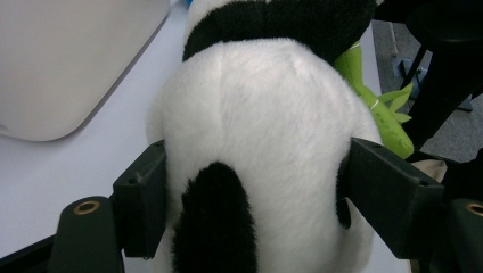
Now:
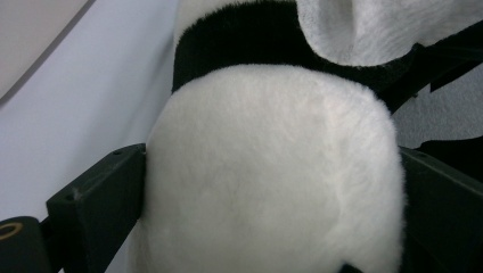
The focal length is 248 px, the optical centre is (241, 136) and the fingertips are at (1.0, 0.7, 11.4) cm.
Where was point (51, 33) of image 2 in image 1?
[115, 74]
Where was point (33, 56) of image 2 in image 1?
[101, 93]
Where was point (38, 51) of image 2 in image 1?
[105, 89]
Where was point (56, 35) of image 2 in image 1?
[118, 76]
